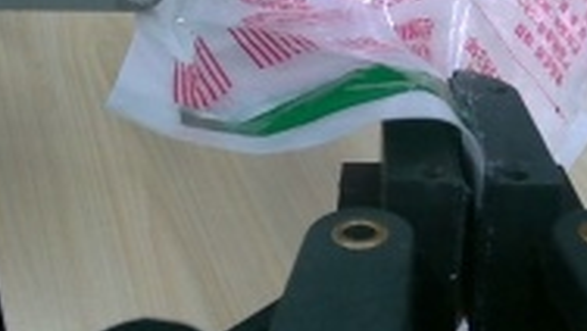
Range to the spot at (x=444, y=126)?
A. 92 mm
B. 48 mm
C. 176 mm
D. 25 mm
A

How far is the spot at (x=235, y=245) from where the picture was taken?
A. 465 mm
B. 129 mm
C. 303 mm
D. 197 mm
C

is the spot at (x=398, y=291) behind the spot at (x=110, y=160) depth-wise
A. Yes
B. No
B

